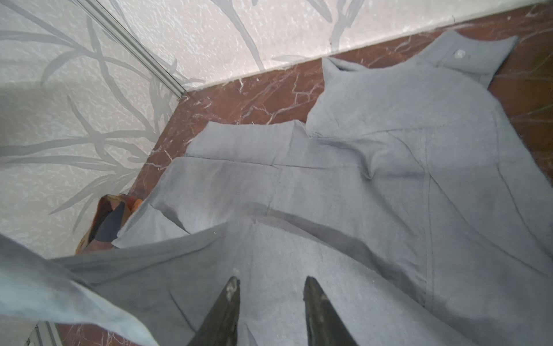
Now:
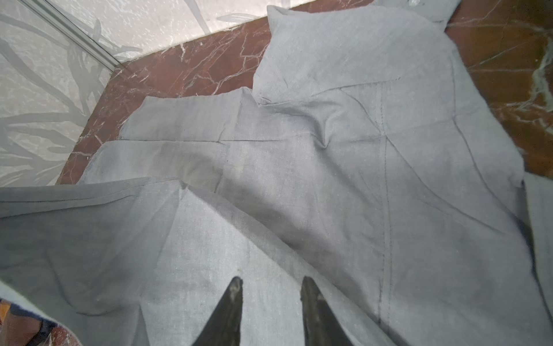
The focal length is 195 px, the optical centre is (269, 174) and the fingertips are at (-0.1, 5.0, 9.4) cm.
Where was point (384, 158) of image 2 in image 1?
[428, 194]
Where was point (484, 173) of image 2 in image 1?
[526, 217]
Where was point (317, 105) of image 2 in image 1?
[364, 142]
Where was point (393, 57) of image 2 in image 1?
[438, 107]
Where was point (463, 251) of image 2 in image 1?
[505, 286]
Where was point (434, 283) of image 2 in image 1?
[475, 311]
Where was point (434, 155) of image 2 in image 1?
[476, 196]
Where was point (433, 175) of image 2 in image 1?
[476, 214]
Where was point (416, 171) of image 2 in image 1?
[459, 209]
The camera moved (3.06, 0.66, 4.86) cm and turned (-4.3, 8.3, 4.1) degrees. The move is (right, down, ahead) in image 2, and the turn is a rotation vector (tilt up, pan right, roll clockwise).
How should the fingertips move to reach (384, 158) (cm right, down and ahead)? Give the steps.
Match in image 1: (428, 194)
Lens distortion: small, but non-square pixels can throw off triangulation
Depth ≈ 19.1 cm
Right of the camera ≈ 11.4 cm
Down from the camera ≈ -1.5 cm
From the fingertips = (right, down, depth) − fingertips = (11.4, -1.5, 19.1) − (-0.1, 5.0, 9.4) = (11.5, -6.5, 9.7) cm
Is that point where the fingertips would close? no
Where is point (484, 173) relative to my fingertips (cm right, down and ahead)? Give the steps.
Match in image 1: (526, 217)
Lens distortion: small
Without the rotation = (526, 217) rotated by (4.3, -8.3, -4.1) degrees = (460, 182)
Disparity in x = 460 − 484 = -24 px
Pixels from centre = 460 − 269 = 191 px
Depth = (focal length × move right − pixels from centre × move ahead) / disparity = (195 × 3.06 − 191 × 4.86) / (-24) = (596.7 − 928.26) / (-24) = -331.56 / (-24) = 13.8 cm
Right of the camera = (x − centre x) × depth / focal length = (484 − 269) × 13.8 / 195 = 15.2 cm
Down from the camera = (y − centre y) × depth / focal length = (173 − 174) × 13.8 / 195 = -0.1 cm
From the fingertips = (right, down, depth) − fingertips = (15.2, -0.1, 13.8) − (-0.1, 5.0, 9.4) = (15.3, -5.1, 4.4) cm
Is that point where the fingertips would close? no
